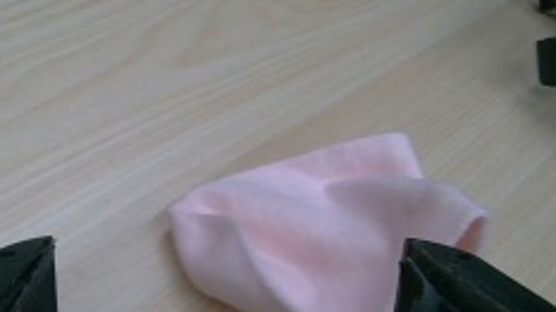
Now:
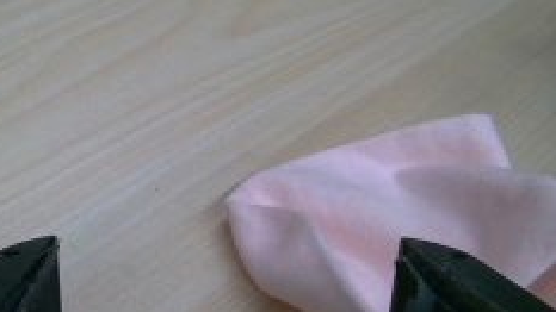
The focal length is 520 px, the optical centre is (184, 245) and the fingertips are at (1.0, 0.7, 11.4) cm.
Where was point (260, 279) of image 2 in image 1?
[197, 280]
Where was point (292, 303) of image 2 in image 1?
[227, 302]
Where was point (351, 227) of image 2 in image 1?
[281, 232]
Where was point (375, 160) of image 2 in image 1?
[307, 174]
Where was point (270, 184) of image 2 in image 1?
[211, 195]
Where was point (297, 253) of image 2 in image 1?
[226, 254]
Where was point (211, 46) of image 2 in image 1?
[163, 74]
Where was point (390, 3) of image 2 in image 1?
[330, 38]
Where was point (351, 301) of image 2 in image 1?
[274, 293]
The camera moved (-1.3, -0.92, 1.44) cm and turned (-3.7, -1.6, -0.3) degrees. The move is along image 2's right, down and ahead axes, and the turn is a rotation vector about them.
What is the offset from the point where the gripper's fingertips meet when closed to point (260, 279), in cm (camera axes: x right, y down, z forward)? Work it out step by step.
Match in image 1: (197, 280)
Lens distortion: small
With the camera's turn undone = (197, 280) rotated by (3.7, 1.6, 0.3) degrees = (211, 246)
Shift in x = 211 - 260 = -49 px
Pixels from centre = 211 - 184 = 27 px
Depth = (focal length * move right - pixels from centre * move ahead) / shift = (520 * (-1.3) - 27 * 1.44) / (-49) = (-676 - 38.88) / (-49) = -714.88 / (-49) = 14.6 cm
Right of the camera = (x - centre x) * depth / focal length = (260 - 184) * 14.6 / 520 = 2.1 cm
Down from the camera = (y - centre y) * depth / focal length = (279 - 245) * 14.6 / 520 = 1.0 cm
Offset = (right, down, depth) - fingertips = (2.1, 1.0, 14.6) - (1.0, 0.7, 11.4) = (1.1, 0.3, 3.2) cm
Would the fingertips close on that exact spot? no
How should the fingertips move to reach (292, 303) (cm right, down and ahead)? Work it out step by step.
Match in image 1: (227, 302)
Lens distortion: small
With the camera's turn undone = (227, 302) rotated by (3.7, 1.6, 0.3) degrees = (241, 269)
Shift in x = 241 - 292 = -51 px
Pixels from centre = 241 - 184 = 57 px
Depth = (focal length * move right - pixels from centre * move ahead) / shift = (520 * (-1.3) - 57 * 1.44) / (-51) = (-676 - 82.08) / (-51) = -758.08 / (-51) = 14.9 cm
Right of the camera = (x - centre x) * depth / focal length = (292 - 184) * 14.9 / 520 = 3.1 cm
Down from the camera = (y - centre y) * depth / focal length = (303 - 245) * 14.9 / 520 = 1.7 cm
Offset = (right, down, depth) - fingertips = (3.1, 1.7, 14.9) - (1.0, 0.7, 11.4) = (2.1, 1.0, 3.5) cm
Would the fingertips close on that exact spot? no
